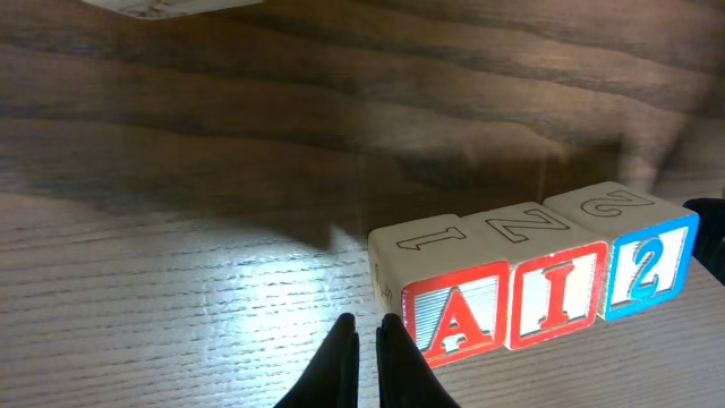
Is the block @ x=646, y=226's pixel column index in the image higher than the cube @ x=438, y=278's?
yes
If I tell someone standing where the camera is to look right of the cube @ x=438, y=278 to find the block @ x=646, y=226, is that correct advice?
yes
